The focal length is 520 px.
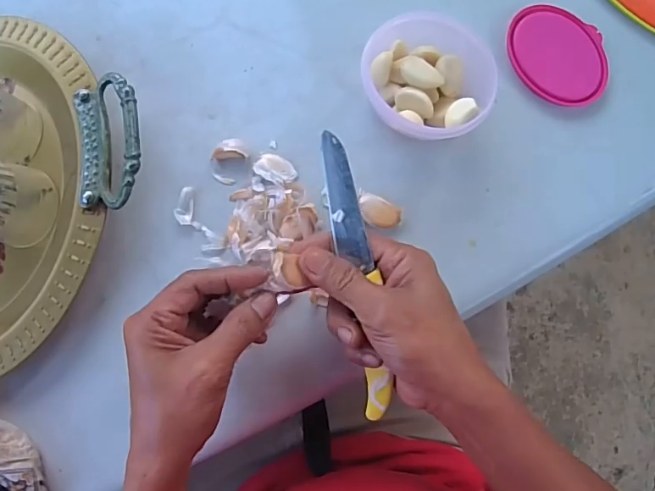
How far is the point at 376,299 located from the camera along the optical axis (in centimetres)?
30.6

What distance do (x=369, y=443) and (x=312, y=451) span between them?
0.189ft

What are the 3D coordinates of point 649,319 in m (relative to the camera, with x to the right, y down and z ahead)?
(0.770, 0.145, 1.062)

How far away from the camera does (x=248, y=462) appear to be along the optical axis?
1.562 ft

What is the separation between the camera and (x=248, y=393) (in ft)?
1.23

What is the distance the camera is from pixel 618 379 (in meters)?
1.03

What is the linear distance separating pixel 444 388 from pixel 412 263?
0.262 feet

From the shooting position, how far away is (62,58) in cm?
36.7

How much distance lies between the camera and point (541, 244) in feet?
1.32

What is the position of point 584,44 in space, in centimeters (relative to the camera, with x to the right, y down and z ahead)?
(23.0, -18.9, 40.6)

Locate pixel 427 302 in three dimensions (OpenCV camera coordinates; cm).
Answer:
(6.0, 3.4, 30.9)

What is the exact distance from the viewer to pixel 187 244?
0.39m

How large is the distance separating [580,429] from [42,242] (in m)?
1.11

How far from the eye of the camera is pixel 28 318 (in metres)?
0.35

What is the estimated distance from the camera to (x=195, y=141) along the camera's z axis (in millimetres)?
394
